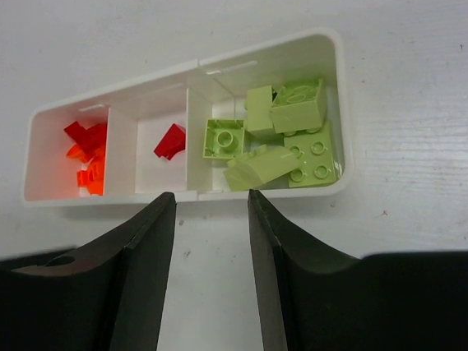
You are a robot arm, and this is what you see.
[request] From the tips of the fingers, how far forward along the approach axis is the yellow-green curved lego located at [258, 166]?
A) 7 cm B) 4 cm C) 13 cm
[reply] B
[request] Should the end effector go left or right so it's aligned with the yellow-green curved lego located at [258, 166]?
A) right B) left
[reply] A
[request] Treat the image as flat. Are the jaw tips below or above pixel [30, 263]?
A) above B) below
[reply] A
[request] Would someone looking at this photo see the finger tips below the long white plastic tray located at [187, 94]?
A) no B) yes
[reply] B
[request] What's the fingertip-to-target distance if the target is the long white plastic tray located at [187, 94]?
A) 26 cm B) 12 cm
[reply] B
